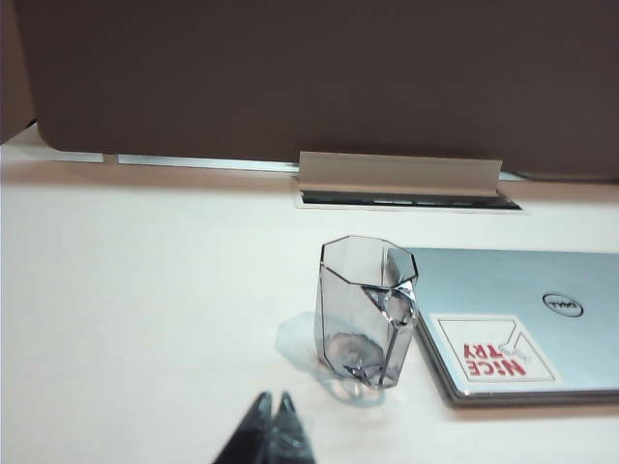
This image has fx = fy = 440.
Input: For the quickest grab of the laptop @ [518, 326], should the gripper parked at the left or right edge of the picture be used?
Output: right
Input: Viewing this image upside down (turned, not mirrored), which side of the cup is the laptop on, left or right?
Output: left
